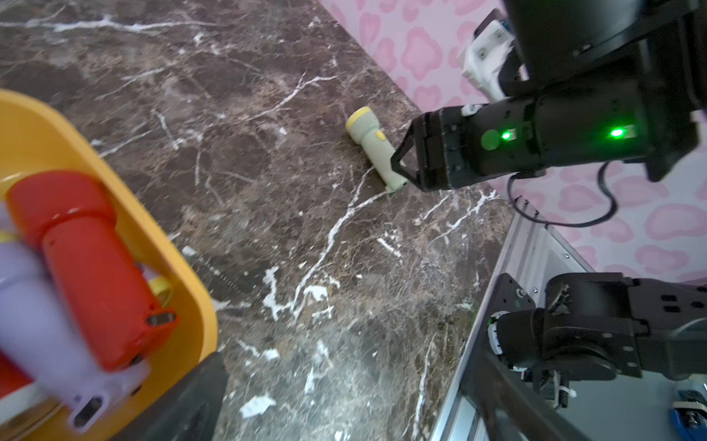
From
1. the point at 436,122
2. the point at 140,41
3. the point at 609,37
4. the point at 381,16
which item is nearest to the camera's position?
the point at 609,37

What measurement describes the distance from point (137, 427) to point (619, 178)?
62.5 cm

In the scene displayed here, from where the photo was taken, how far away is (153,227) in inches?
6.79

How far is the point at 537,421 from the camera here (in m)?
0.064

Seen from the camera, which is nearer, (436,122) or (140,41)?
(436,122)

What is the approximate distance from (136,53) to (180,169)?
0.531ft

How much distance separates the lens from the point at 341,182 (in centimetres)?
34.6

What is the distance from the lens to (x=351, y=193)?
1.134 feet

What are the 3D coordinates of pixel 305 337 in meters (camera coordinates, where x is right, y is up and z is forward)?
(-0.047, -0.108, 0.250)

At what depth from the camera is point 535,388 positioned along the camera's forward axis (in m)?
0.331

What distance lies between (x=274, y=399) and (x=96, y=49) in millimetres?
400

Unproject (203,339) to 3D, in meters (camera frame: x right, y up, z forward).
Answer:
(-0.095, -0.071, 0.159)

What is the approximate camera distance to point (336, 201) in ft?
1.084

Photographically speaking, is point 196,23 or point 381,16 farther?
point 381,16

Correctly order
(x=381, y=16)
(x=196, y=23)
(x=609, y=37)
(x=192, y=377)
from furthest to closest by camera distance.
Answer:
(x=381, y=16), (x=196, y=23), (x=609, y=37), (x=192, y=377)

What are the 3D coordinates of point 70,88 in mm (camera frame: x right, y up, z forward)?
(-289, 127, 253)

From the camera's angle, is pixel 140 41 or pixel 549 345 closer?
pixel 549 345

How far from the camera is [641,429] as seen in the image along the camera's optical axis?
39.0 cm

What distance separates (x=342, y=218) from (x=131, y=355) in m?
0.227

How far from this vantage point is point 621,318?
233mm

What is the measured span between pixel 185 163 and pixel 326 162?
0.165m

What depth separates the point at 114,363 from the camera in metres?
0.134

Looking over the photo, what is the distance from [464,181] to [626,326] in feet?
0.596
